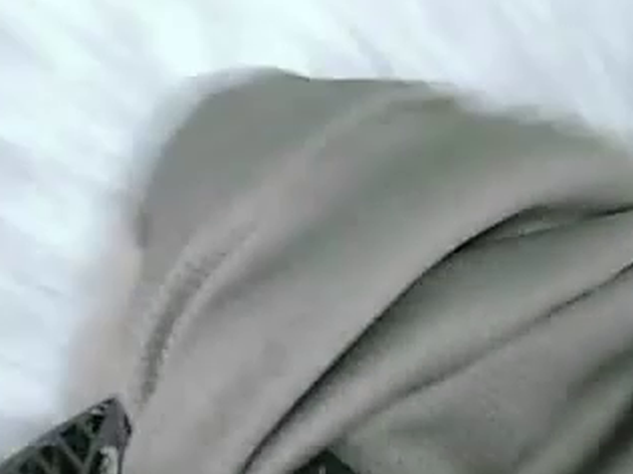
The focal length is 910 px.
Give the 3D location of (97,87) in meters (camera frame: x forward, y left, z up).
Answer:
(0.170, 0.041, 0.028)

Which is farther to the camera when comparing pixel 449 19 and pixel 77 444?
pixel 449 19

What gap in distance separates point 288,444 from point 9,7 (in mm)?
99

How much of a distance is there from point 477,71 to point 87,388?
9.8cm

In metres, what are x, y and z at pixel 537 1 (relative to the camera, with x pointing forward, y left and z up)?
(0.186, -0.042, 0.046)

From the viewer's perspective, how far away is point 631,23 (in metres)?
0.191

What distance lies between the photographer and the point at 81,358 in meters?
0.173

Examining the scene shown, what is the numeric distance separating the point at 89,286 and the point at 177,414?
0.058 m

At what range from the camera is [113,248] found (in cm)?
17.3

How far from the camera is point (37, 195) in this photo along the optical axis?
0.556 ft

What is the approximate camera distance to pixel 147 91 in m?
0.172

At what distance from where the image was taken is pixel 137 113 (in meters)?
0.171

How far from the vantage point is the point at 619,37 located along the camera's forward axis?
0.190 m

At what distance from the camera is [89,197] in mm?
171

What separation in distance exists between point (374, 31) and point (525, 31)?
0.030 m

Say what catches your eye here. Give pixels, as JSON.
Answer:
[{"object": "olive-grey shirt", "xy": [431, 326]}]
